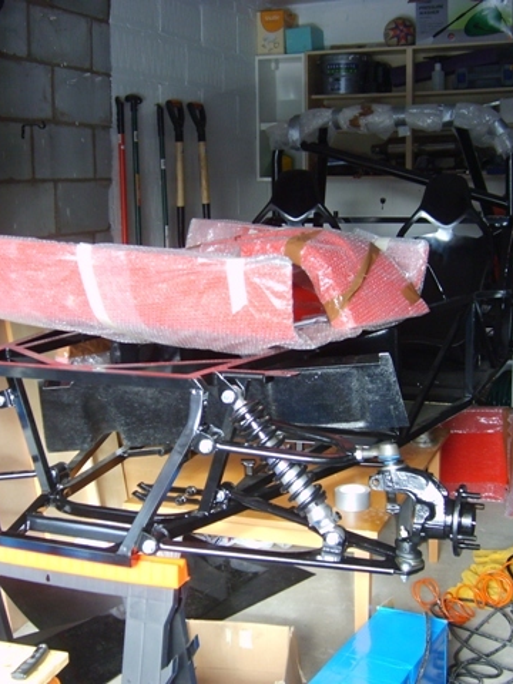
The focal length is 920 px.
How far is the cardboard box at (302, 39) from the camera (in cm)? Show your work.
Opposite edges: (284, 39), (323, 39)
True size ≈ 22.9 cm
Size in the image = 323 − 284 = 39 px
Distance from the camera = focal length × true size ÷ size in the image = 920 × 22.9 ÷ 39 = 540.2 cm
